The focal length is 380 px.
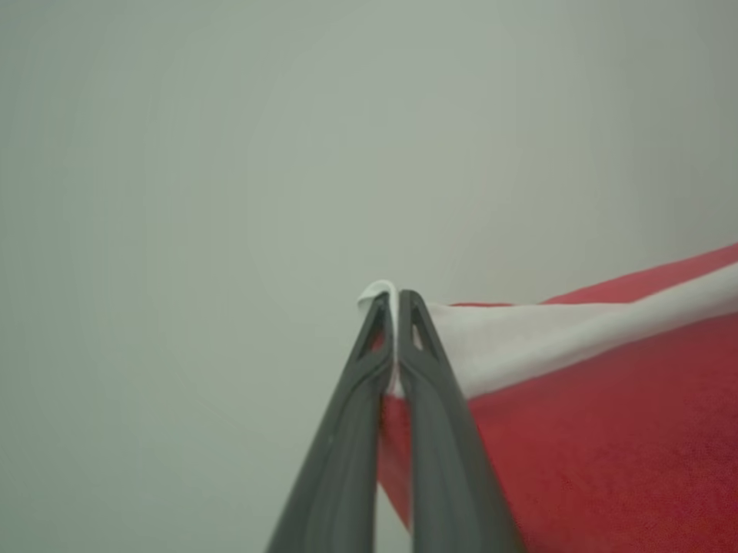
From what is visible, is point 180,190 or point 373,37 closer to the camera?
point 180,190

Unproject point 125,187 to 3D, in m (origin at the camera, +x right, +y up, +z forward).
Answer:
(-0.280, 0.103, 0.441)

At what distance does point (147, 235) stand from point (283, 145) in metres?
0.20

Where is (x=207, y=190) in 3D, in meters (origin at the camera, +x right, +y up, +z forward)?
(-0.195, 0.103, 0.462)

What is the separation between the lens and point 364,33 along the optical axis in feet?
1.69

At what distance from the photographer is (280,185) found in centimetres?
48.3

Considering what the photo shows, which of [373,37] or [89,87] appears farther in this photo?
[373,37]

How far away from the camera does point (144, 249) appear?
1.443 feet

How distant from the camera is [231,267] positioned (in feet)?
1.51

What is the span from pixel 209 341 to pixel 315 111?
0.32m

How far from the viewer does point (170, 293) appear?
441 millimetres

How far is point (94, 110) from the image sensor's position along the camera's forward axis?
438mm

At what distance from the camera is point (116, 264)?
1.415 ft

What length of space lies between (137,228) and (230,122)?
16.9 cm

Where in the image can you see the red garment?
(664, 429)

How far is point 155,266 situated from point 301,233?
173 millimetres

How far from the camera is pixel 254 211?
474mm
